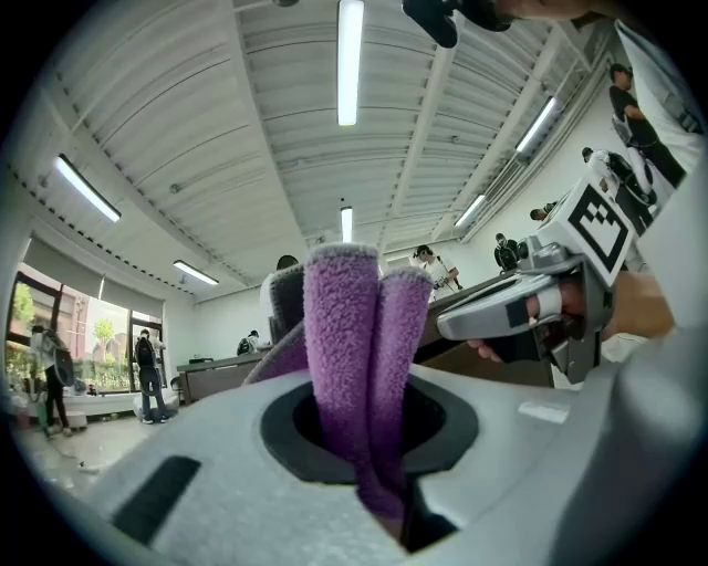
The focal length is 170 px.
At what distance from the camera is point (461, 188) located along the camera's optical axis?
10.143 ft

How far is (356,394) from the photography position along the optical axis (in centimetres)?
7.5

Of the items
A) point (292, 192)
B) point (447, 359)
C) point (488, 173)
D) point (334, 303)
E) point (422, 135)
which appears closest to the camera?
point (334, 303)

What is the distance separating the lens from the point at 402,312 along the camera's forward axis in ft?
0.248

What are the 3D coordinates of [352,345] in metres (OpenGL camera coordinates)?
(-0.003, -0.030, -0.074)

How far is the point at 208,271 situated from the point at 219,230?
50.54 inches

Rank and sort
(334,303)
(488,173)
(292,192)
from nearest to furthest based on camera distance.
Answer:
(334,303), (292,192), (488,173)

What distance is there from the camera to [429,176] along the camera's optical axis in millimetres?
2612

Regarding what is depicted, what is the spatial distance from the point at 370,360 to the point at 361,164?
2.653 metres

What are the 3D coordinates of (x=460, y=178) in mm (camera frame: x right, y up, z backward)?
(2078, 2087, -2792)

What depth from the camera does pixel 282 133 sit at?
4.586 ft

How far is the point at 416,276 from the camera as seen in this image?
7.7cm

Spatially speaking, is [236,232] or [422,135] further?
[236,232]

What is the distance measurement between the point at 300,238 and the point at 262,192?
1084mm

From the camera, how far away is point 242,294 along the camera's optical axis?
3.956 m

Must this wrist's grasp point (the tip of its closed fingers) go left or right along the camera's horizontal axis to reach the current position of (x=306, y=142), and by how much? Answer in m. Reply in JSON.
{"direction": "left", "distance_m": 0.616}

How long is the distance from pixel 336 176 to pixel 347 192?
0.390 meters

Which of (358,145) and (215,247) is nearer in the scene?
(358,145)

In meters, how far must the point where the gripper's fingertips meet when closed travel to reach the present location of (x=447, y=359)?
0.217

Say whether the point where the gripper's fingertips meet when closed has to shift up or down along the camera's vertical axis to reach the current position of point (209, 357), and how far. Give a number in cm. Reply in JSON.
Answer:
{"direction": "down", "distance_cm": 190.6}

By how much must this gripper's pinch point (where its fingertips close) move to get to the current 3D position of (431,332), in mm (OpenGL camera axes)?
(118, -35, -157)

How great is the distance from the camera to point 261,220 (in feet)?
8.106

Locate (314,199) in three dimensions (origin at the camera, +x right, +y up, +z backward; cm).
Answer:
(-69.8, 129.6, -247.0)

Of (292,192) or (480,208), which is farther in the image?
(480,208)

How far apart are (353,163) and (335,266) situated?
2579mm

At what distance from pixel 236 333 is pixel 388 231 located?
14.915 ft

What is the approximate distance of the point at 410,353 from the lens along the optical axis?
0.076 m
